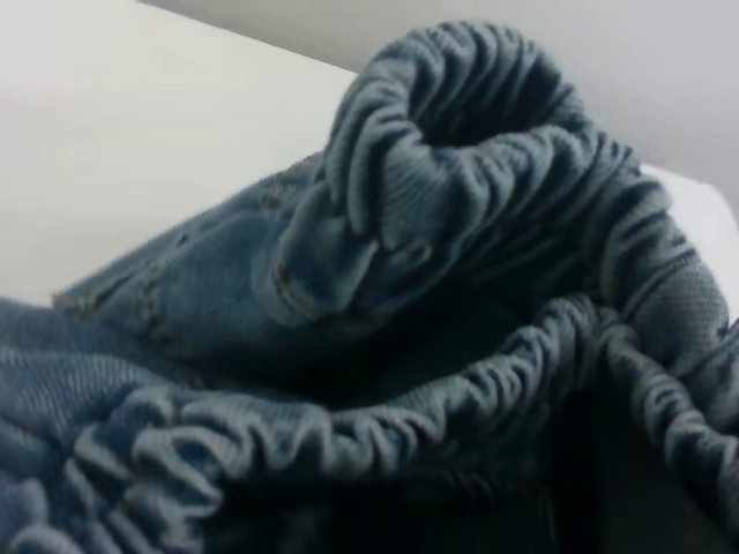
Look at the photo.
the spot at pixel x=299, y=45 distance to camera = 551 mm
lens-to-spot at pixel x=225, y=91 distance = 453 mm
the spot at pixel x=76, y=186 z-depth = 366 mm
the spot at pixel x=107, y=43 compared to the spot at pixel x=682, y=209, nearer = the spot at pixel x=107, y=43
